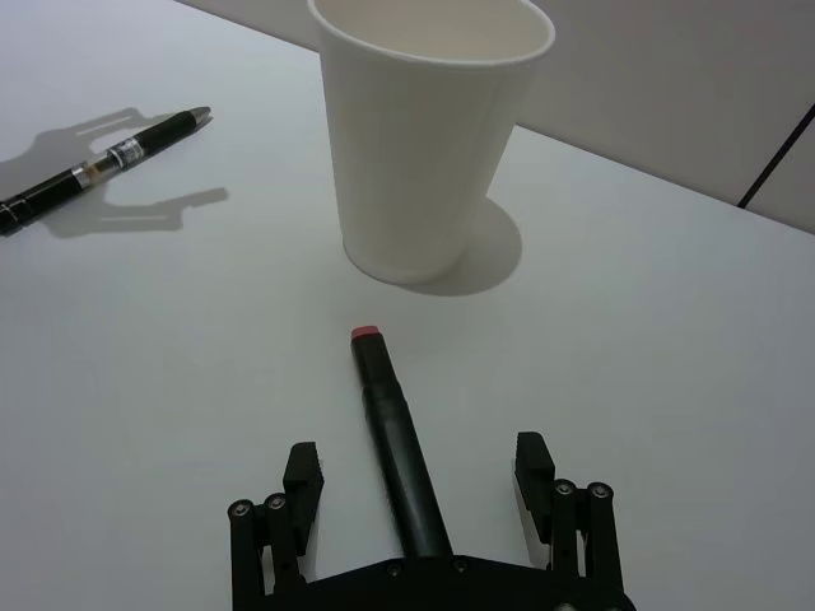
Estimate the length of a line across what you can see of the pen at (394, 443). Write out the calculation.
Actual size ≈ 1.7 cm
Endpoints: (374, 450), (417, 437)
Apparent size = sqrt((417 - 374)^2 + (450 - 437)^2) = 45 px
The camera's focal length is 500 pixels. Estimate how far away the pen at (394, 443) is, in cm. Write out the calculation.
Distance = focal length * actual size / apparent size = 500 * 1.7 / 45 = 18.9 cm
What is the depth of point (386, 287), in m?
0.26
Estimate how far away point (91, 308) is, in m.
0.23
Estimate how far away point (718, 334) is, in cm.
26.6
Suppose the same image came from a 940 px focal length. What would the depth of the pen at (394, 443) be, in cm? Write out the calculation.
Distance = focal length * actual size / apparent size = 940 * 1.7 / 45 = 35.5 cm
